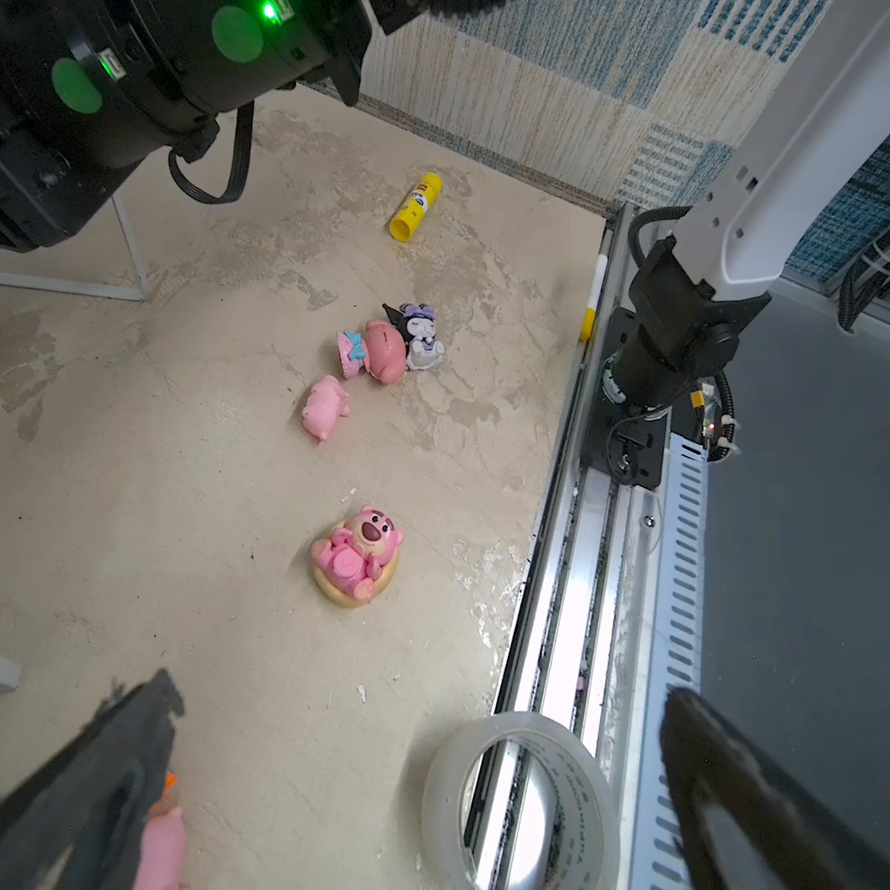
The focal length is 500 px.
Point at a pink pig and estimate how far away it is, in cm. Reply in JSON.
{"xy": [325, 406], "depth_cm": 38.3}
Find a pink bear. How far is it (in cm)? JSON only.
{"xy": [358, 550], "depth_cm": 32.5}
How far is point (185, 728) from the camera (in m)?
0.29
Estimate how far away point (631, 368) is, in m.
0.44
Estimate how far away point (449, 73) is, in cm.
63.7
